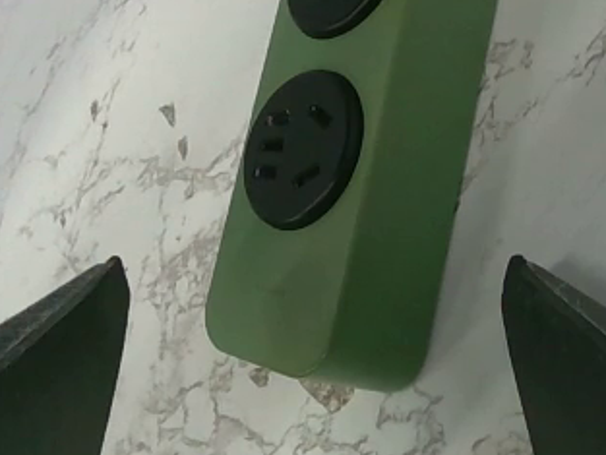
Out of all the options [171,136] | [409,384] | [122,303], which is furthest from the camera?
[171,136]

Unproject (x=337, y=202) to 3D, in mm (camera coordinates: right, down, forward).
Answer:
(7, -5, 157)

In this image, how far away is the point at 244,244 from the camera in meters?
0.177

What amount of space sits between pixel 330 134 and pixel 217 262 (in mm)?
46

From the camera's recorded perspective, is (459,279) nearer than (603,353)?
No

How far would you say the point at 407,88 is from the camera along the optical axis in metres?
0.157

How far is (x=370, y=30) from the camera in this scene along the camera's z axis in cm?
16.1

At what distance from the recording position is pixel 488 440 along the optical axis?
15.2cm

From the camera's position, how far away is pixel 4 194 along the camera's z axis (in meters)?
0.376

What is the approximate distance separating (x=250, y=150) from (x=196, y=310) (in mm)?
74

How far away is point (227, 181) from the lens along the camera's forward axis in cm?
23.8

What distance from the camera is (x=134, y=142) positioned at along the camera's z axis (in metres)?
0.288

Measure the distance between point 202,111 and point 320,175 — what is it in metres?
0.111

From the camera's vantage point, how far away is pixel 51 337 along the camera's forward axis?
110 mm

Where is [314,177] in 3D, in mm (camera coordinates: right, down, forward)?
(3, -11, 161)

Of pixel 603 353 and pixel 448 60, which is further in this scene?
pixel 448 60

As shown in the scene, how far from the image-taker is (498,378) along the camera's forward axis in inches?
6.05

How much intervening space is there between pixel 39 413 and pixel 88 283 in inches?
1.20

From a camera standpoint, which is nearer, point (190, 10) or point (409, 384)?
point (409, 384)

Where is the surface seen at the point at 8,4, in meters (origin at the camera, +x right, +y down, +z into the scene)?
(-0.175, -0.132, 0.445)

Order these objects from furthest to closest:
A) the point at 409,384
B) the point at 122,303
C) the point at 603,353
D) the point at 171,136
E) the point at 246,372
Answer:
1. the point at 171,136
2. the point at 246,372
3. the point at 409,384
4. the point at 122,303
5. the point at 603,353

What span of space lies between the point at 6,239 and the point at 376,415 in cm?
24.5

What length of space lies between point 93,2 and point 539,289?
28.8cm
